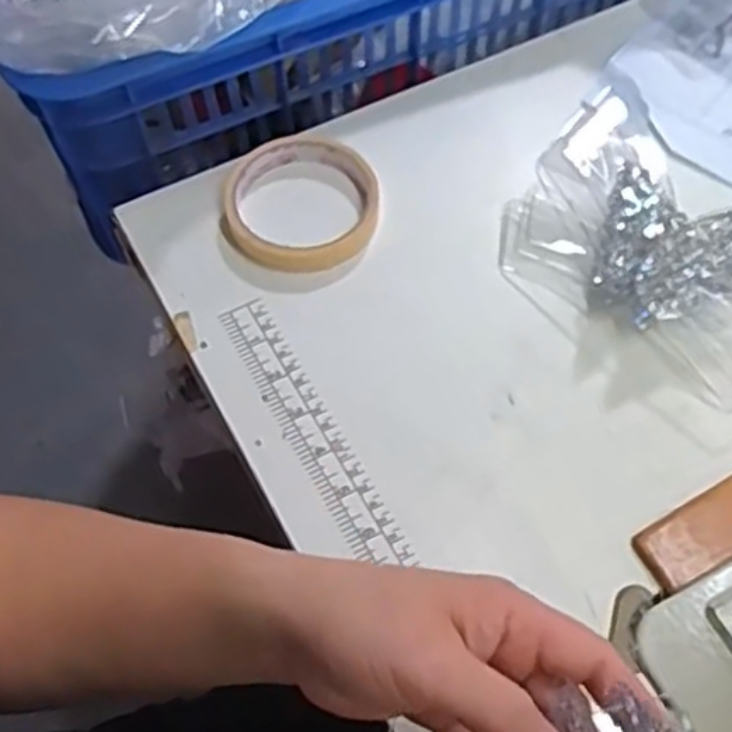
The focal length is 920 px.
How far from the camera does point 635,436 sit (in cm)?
47.2

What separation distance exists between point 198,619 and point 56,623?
0.220ft

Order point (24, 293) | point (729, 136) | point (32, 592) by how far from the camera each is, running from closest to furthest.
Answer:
1. point (32, 592)
2. point (729, 136)
3. point (24, 293)

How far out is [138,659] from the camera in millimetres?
361

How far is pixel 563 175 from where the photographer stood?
1.784 feet

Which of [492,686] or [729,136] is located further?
[729,136]

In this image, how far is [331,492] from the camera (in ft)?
1.512

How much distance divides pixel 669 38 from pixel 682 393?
268mm

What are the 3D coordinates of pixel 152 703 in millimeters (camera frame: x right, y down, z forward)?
(-141, 223, 594)

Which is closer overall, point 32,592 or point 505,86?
point 32,592

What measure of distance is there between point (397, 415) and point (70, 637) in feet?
0.644

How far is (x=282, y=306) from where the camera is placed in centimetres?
51.7

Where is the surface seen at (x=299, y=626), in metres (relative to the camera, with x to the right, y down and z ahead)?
(-0.022, 0.087, 0.301)

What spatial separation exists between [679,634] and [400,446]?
0.161m

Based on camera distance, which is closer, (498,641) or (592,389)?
(498,641)

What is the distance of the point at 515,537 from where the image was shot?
44.4cm

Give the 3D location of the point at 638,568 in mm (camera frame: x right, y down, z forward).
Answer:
(132, 98, 437)

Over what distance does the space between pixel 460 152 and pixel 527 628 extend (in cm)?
34.3

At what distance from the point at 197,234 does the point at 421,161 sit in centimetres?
14.3

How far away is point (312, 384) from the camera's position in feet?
1.608

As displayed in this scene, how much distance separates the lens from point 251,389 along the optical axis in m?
0.490

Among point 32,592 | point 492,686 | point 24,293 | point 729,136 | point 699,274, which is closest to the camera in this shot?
point 492,686

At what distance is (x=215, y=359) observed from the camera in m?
0.503
